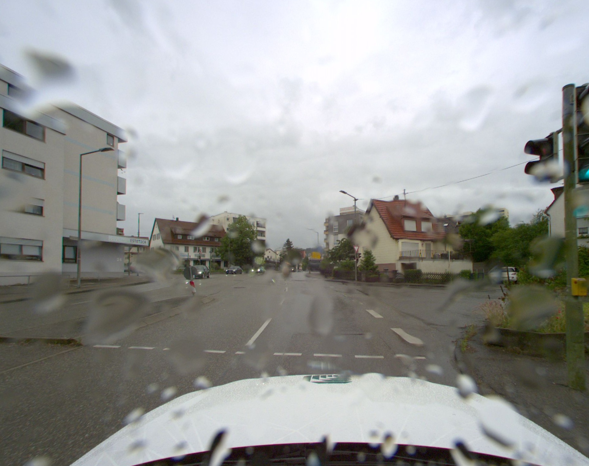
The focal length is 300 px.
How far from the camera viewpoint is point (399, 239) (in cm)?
2967

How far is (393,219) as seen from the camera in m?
31.9

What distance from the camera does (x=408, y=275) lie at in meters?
25.4

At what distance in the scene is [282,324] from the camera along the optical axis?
7.66 m

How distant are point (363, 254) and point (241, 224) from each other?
43.6 metres

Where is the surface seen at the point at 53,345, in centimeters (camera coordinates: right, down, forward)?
(-439, 207, 574)

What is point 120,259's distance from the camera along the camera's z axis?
105 ft

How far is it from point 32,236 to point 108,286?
316 inches

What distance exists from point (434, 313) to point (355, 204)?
71.7 feet

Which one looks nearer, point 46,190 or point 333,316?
point 333,316

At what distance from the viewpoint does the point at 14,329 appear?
299 inches

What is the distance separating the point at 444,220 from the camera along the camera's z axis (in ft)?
173

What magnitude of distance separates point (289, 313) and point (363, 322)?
9.17 ft

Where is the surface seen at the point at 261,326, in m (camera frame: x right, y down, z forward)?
(-0.80, 2.35, 7.45)

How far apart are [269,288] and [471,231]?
29309mm

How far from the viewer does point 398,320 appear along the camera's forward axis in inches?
311

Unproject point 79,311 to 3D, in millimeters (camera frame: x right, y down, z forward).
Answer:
(-7012, 2592, 10309)

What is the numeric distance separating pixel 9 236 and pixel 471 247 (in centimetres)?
4349

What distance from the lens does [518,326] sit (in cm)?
453

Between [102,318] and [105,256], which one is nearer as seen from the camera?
[102,318]

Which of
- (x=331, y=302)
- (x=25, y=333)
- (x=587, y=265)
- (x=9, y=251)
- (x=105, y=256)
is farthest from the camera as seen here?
(x=105, y=256)

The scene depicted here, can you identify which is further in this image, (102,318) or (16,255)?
(16,255)

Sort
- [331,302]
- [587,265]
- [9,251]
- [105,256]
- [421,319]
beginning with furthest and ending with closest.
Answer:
[105,256]
[9,251]
[587,265]
[331,302]
[421,319]
